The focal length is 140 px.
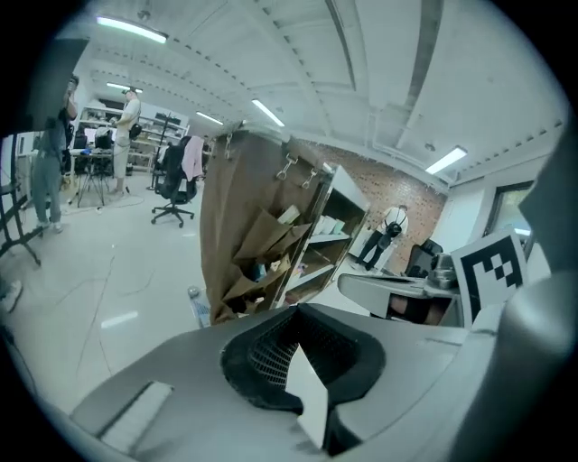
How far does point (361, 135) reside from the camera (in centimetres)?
252.4

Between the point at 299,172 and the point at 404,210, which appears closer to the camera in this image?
the point at 299,172

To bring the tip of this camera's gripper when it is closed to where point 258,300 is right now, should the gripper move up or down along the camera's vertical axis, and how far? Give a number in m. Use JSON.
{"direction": "down", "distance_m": 0.223}

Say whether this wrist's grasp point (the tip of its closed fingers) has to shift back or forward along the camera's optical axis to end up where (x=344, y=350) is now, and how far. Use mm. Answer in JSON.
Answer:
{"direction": "back", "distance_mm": 55}

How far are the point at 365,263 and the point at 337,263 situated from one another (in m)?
1.954

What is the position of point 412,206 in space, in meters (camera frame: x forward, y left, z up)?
(2.536, -2.808, 0.620)

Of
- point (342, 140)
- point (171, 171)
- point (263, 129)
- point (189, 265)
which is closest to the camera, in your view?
point (263, 129)

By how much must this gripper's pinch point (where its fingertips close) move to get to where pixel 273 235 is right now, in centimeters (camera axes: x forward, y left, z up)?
(23.5, 5.5, 4.7)

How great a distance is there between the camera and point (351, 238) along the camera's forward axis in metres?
1.086

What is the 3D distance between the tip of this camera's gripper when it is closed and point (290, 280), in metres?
0.490

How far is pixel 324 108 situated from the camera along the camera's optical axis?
2190mm

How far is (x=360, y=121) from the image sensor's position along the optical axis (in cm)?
208.6

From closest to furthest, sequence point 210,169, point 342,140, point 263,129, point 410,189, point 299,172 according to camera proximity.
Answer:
point 263,129 → point 299,172 → point 210,169 → point 410,189 → point 342,140

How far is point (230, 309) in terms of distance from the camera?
431mm

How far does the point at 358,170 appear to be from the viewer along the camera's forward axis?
2.909 meters

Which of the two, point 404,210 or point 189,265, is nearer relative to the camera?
point 189,265

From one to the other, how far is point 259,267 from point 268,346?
302 millimetres

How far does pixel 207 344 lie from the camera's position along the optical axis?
0.163 ft

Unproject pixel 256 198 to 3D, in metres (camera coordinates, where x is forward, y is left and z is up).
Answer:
(0.306, 0.082, 0.081)

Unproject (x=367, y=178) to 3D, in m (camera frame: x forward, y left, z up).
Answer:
(2.860, -1.785, 1.293)

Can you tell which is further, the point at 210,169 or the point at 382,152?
the point at 382,152

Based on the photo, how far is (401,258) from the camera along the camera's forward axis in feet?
8.883

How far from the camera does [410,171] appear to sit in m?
2.407

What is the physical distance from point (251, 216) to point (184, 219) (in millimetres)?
1980

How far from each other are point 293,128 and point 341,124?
5.135 feet

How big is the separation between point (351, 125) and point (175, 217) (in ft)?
12.185

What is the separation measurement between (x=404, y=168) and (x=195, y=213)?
4.375 metres
